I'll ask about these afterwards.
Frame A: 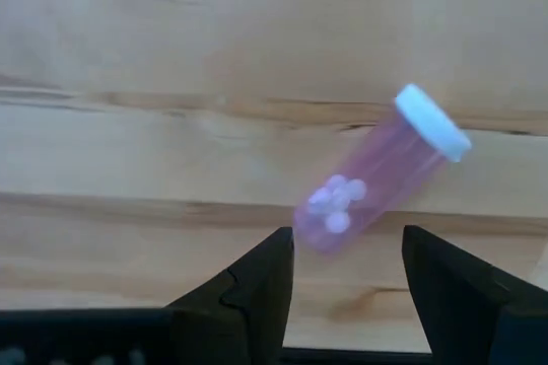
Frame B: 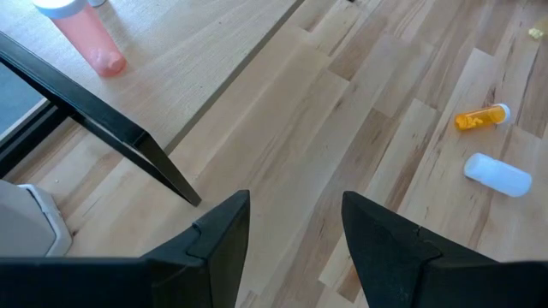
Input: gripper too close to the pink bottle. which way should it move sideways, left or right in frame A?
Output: Left.
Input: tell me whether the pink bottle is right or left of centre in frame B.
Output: Left.
